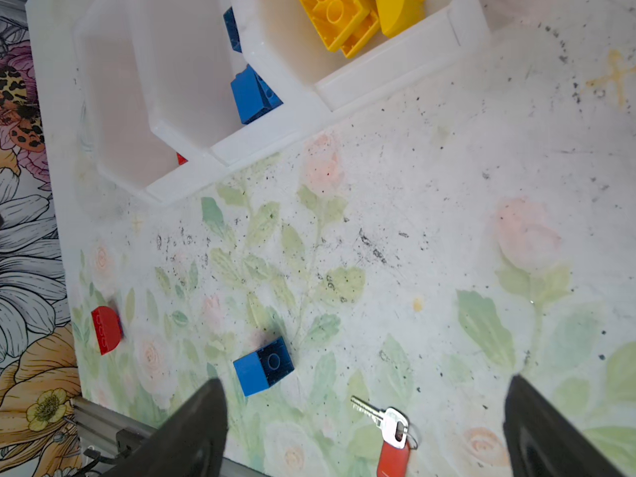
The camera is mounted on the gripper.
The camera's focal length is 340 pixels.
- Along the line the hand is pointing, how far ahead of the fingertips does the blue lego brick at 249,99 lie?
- 23.5 centimetres.
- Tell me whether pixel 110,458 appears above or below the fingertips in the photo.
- Below.
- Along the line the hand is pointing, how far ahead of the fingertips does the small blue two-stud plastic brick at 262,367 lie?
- 13.8 centimetres.
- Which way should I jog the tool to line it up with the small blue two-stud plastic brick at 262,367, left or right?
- Left.
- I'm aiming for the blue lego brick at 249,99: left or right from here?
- Left.
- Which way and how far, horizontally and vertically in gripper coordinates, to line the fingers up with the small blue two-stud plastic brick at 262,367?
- Left 9.2 centimetres and down 16.4 centimetres.
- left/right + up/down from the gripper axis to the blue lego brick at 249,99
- Left 10.4 centimetres and up 2.9 centimetres.
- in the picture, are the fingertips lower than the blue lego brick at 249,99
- Yes.
